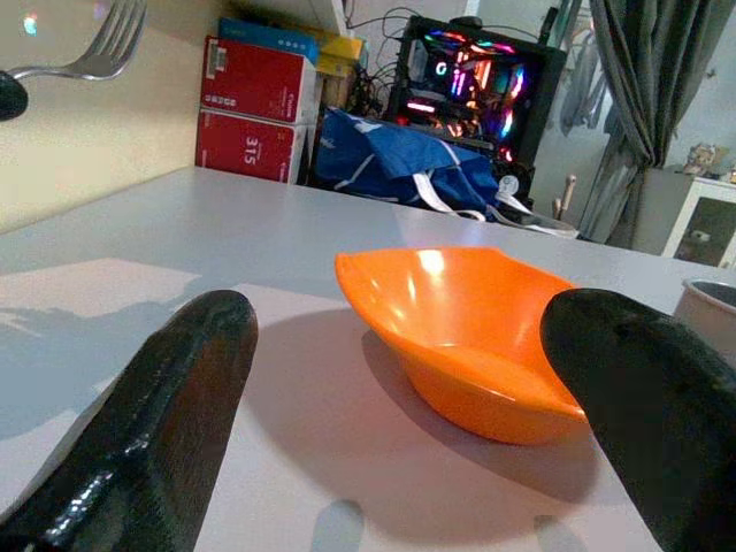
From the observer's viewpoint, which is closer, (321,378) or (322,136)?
(321,378)

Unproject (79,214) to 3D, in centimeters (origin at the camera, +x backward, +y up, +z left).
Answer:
(-42.7, 5.0, 26.5)

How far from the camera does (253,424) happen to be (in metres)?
0.207

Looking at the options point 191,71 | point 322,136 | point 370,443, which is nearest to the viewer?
point 370,443

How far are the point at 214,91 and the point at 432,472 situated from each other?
2.396 feet

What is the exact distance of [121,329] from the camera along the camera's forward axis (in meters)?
0.261

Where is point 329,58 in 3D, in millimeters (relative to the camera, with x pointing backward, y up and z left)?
(-895, 406, 72)

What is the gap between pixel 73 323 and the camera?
0.256 metres

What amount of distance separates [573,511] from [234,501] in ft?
0.455

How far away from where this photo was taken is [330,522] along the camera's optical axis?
166 mm

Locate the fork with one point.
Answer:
(99, 46)

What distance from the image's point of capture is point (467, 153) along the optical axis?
916 millimetres

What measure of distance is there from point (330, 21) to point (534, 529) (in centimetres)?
81.4

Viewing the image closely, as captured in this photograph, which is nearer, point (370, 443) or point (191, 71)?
point (370, 443)

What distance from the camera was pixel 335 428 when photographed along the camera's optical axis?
21.5 cm

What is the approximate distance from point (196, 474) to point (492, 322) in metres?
0.263

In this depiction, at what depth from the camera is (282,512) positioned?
16.6 cm

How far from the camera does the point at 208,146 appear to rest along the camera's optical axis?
2.575 feet
